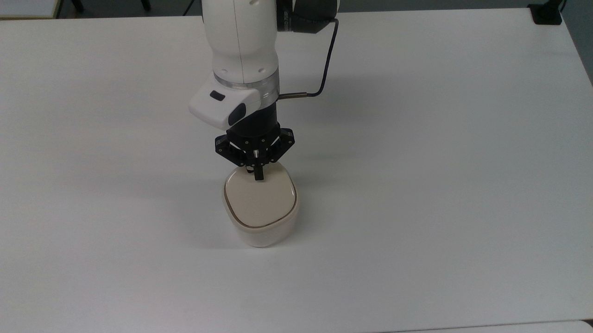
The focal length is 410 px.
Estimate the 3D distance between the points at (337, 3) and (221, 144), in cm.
26.8
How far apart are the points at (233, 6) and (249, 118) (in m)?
0.166
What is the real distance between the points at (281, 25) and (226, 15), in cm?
12.1
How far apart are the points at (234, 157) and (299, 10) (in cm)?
24.9
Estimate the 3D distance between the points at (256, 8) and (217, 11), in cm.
4.3
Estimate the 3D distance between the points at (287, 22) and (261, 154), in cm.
20.8
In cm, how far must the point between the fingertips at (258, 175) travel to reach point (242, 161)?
5.9
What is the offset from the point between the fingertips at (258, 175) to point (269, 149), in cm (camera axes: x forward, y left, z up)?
-3.3, -2.2, 4.5
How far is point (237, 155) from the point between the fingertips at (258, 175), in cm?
6.1
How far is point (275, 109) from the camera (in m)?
0.598
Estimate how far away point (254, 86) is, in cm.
52.8
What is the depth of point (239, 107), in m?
0.527
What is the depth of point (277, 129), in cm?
63.5
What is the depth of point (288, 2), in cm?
53.3
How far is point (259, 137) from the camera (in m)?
0.639
